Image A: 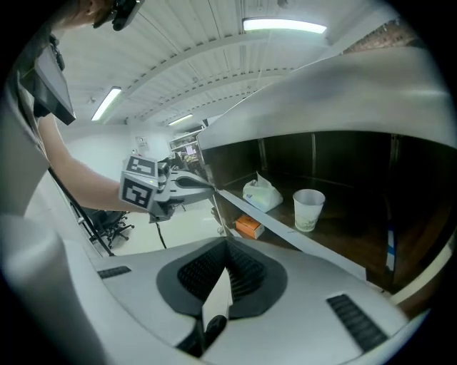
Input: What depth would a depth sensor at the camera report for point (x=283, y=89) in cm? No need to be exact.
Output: 11
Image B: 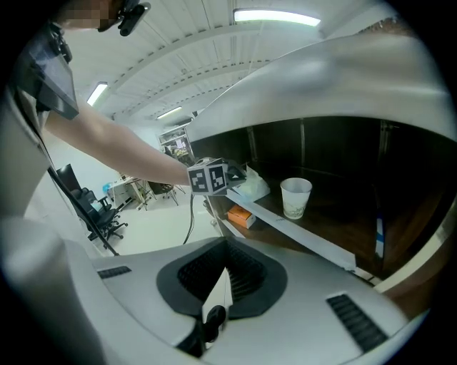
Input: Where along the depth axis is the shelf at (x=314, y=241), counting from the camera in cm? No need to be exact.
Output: 17
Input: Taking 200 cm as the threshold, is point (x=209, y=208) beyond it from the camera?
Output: No.
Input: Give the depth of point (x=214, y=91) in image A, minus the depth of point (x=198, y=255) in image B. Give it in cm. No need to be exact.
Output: 259
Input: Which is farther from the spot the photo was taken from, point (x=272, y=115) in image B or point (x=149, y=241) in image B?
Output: point (x=149, y=241) in image B
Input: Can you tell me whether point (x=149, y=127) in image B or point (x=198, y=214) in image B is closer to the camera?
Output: point (x=198, y=214) in image B
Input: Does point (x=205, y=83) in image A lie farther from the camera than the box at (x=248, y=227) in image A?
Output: Yes.
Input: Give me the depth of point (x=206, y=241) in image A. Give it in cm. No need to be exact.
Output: 10
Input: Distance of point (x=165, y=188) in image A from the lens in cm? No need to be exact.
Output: 20
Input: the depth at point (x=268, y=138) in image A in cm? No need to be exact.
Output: 63
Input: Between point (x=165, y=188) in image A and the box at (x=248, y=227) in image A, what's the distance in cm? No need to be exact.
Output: 50
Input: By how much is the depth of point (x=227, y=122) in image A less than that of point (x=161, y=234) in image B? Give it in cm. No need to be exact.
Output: 124
